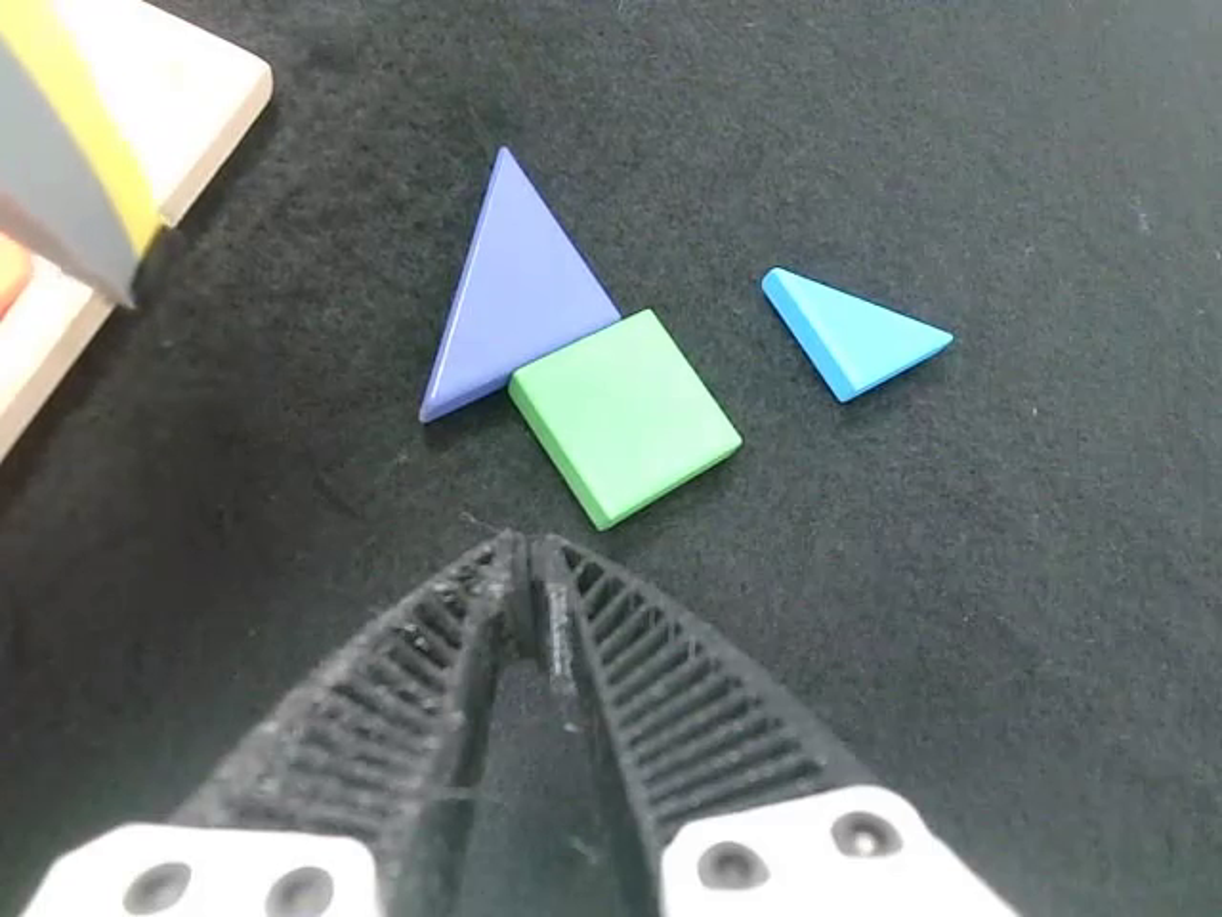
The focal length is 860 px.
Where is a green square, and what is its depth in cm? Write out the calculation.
Position in the image: (621, 411)
Endpoints: (577, 343), (672, 488)
Apparent span = √((672 − 577)² + (488 − 343)²) = 173 px
Real span ≈ 3.5 cm
Distance from the camera = focal length × real span ÷ apparent span = 860 × 3.5 ÷ 173 = 17.4 cm
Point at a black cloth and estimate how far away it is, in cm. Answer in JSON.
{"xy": [969, 554], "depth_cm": 19.3}
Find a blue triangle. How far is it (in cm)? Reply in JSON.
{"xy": [860, 342], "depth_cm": 19.8}
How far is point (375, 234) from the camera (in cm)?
18.2
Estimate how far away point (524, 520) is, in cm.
16.8
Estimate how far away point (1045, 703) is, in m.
0.185
